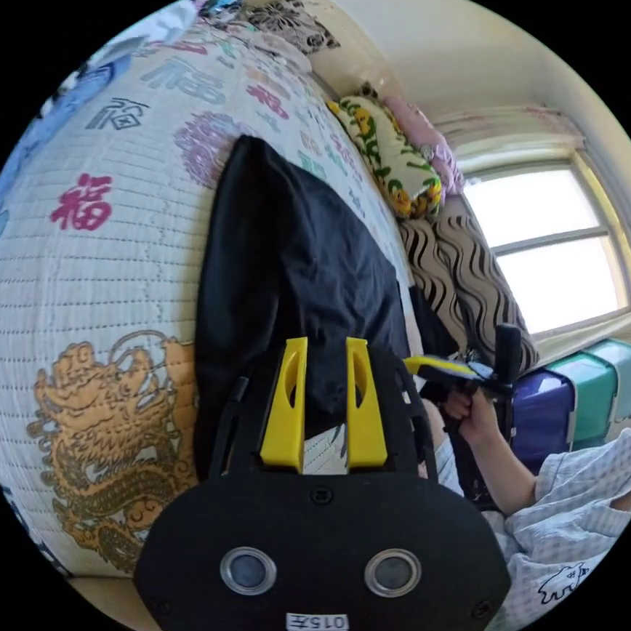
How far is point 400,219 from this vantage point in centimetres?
108.7

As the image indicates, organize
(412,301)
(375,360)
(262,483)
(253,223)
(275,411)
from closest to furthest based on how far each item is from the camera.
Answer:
(262,483)
(275,411)
(375,360)
(253,223)
(412,301)

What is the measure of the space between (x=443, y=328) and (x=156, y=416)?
1.012 m

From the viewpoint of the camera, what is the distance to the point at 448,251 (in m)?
0.952

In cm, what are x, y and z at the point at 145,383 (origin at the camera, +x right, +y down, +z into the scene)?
(-9.3, 3.4, 8.4)

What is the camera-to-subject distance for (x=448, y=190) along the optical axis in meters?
0.978

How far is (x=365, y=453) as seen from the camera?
57mm

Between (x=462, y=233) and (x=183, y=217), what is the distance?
50.33 inches

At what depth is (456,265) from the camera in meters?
0.921

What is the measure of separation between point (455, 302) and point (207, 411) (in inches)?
44.51

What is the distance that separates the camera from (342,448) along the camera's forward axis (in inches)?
7.60

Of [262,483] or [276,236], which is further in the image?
[276,236]

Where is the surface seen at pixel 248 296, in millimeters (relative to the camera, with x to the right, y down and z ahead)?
(-50, -15, 149)

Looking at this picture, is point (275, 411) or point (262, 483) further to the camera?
point (275, 411)

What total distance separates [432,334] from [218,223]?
2.749 ft

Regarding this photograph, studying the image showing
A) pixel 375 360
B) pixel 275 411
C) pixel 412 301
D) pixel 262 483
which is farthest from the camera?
pixel 412 301

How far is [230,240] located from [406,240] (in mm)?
1104

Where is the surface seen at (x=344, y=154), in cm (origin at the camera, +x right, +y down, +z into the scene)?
(8.8, -52.9, 55.0)

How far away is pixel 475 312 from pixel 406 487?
1131mm

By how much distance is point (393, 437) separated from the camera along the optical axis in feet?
0.199

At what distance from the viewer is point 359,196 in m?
0.490

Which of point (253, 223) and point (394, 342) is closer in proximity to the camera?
point (253, 223)

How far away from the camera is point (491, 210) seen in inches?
43.25
